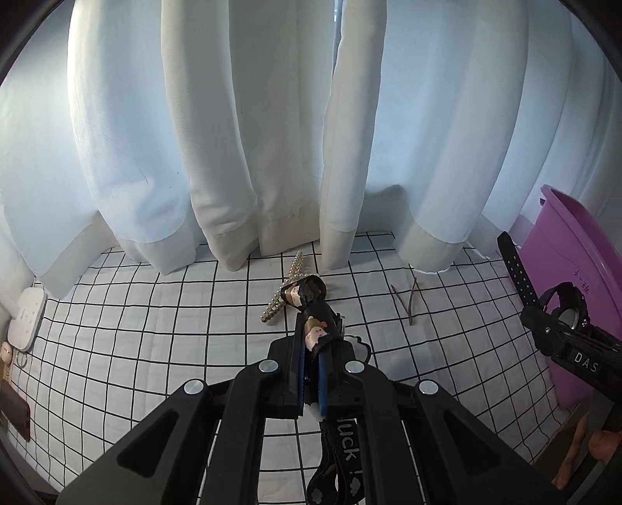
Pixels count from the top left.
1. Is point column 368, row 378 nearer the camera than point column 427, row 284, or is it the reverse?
Point column 368, row 378
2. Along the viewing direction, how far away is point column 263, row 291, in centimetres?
Around 29.8 centimeters
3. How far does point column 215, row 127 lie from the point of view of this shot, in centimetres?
Around 18.7 centimeters
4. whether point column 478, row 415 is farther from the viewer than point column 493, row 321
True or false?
False
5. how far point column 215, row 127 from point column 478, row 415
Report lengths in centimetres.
Around 42.5 centimeters
